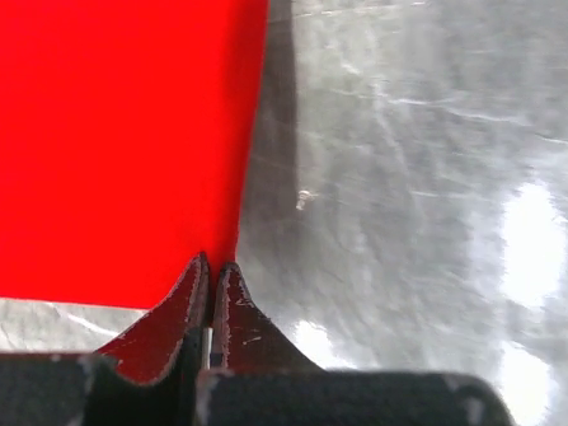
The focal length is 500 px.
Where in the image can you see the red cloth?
[50, 97]

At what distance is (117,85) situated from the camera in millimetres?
180

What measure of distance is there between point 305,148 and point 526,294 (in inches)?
3.74

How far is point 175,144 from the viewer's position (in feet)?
0.59

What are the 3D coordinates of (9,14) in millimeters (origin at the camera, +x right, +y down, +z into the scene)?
(-104, -75, 179)

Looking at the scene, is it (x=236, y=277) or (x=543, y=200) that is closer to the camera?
(x=236, y=277)

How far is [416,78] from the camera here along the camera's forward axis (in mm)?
183

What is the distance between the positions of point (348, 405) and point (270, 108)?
169mm

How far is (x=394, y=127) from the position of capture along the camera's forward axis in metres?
0.19

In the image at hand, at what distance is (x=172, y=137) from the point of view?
18.0cm

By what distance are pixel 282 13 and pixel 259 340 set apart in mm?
141

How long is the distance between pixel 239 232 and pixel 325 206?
0.04 m

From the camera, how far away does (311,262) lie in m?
0.20

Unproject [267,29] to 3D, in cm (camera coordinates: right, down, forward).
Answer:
(-0.7, -7.0, 19.0)

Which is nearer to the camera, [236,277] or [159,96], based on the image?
[236,277]

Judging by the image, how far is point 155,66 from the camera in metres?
0.18

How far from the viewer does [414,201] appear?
7.38 inches
